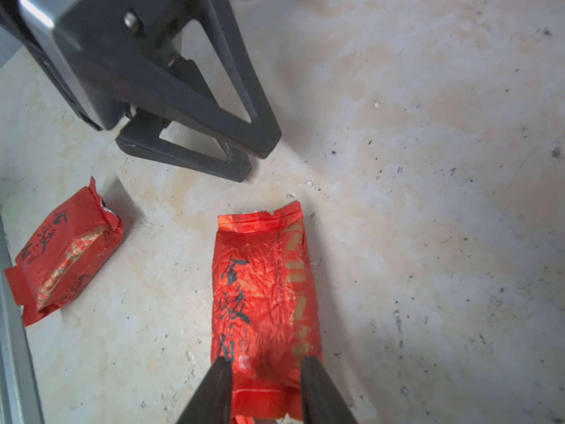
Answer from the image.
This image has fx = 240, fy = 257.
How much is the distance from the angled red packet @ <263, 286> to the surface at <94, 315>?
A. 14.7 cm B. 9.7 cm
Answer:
A
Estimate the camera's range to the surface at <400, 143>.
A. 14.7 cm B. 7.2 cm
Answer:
A
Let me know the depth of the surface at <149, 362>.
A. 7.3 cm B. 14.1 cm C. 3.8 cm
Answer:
B
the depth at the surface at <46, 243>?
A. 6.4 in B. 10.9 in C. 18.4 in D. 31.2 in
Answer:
A
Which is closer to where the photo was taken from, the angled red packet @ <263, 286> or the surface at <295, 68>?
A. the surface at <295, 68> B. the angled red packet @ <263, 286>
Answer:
B
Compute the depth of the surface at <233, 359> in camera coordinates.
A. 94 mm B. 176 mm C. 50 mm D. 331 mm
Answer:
A
